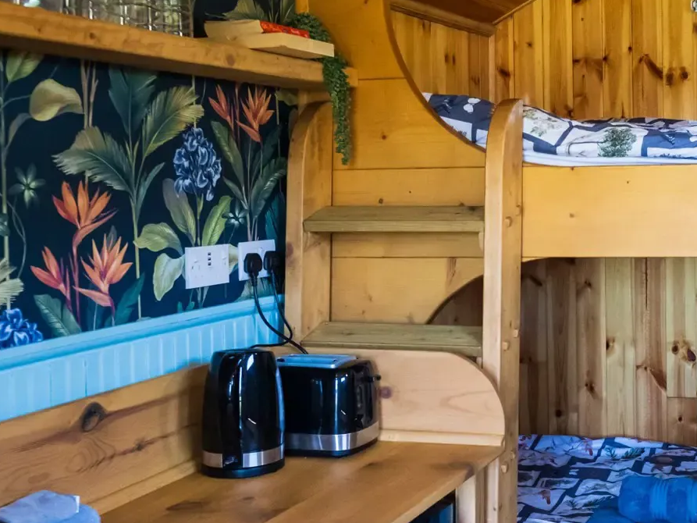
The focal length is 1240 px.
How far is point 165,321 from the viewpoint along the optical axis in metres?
2.39

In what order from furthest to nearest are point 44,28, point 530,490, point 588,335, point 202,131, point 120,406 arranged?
point 588,335 → point 530,490 → point 202,131 → point 120,406 → point 44,28

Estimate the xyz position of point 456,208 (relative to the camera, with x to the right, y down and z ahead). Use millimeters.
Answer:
(238, -116, 2742)

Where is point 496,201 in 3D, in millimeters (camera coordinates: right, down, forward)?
(309, -126, 2583)

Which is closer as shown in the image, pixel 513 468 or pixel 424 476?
pixel 424 476

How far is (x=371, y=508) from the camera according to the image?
78.3 inches

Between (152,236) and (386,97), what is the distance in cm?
74

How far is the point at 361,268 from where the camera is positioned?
9.60 ft

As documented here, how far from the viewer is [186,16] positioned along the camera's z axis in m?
2.35

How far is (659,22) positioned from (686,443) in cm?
151

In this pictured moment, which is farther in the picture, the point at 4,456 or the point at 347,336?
the point at 347,336

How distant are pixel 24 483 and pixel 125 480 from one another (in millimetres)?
252

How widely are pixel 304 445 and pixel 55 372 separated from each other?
0.56 m

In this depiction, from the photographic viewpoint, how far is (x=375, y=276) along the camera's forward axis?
2.92 m

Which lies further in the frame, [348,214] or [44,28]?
[348,214]

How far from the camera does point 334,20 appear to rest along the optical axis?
9.53 feet

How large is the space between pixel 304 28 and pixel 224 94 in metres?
0.28

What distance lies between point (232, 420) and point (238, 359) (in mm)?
112

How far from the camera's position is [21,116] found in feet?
6.64

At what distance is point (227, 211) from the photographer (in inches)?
104

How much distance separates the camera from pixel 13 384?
1957mm

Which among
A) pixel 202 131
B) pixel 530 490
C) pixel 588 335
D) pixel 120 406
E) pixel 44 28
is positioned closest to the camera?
pixel 44 28

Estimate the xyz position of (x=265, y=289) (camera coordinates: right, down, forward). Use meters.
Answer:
(-0.18, 0.06, 2.79)
